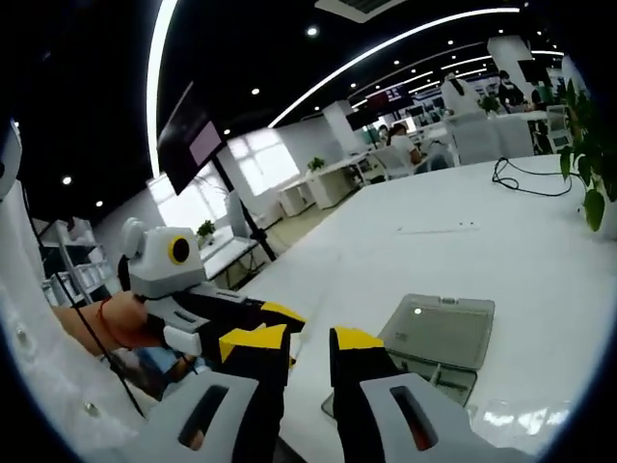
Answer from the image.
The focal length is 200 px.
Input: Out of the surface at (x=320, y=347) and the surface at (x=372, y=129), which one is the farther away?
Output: The surface at (x=372, y=129).
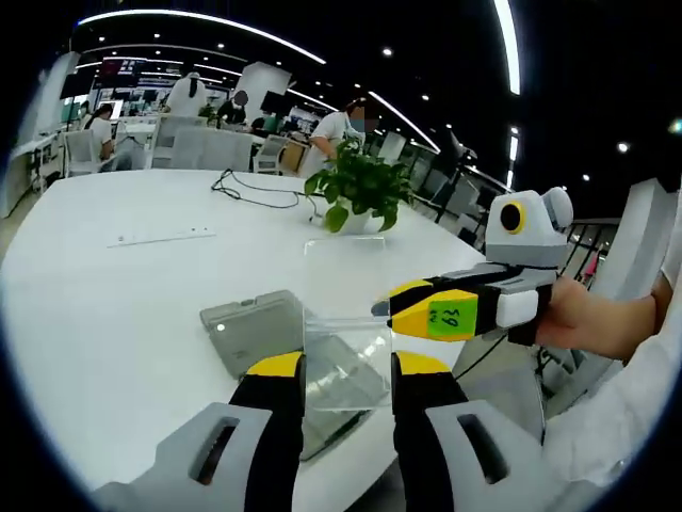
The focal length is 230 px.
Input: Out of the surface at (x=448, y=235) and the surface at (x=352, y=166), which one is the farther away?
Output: The surface at (x=448, y=235).
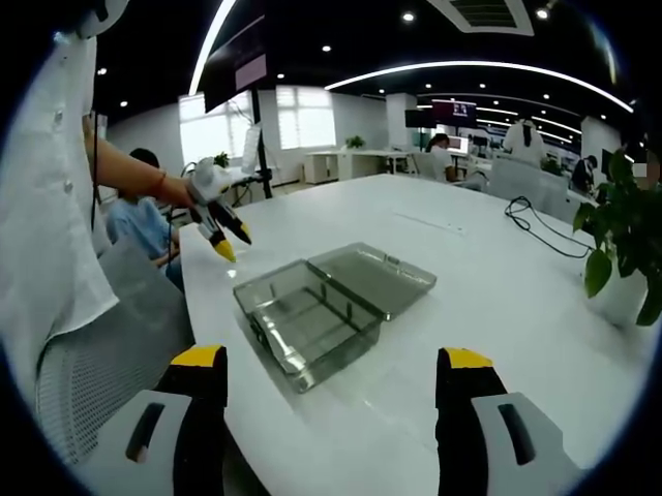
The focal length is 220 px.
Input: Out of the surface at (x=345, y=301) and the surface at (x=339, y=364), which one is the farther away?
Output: The surface at (x=345, y=301).
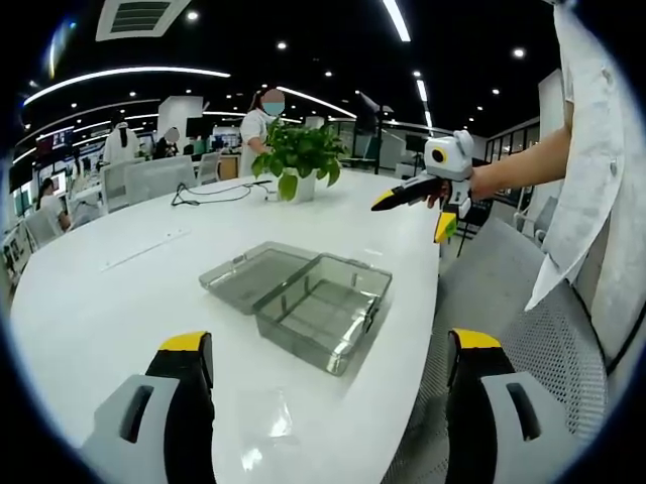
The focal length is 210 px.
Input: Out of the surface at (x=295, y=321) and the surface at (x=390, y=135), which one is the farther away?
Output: The surface at (x=390, y=135).
